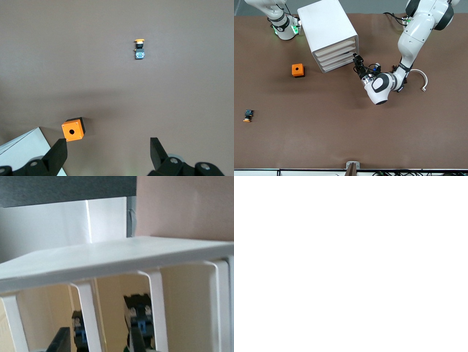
From the lens, the spot at <166, 244> is about 0.269 m away.
Of the spot at <175, 327> and the spot at <83, 280>, the one nearer the lens is the spot at <83, 280>.
The spot at <14, 313> appears at a camera distance of 0.188 m.
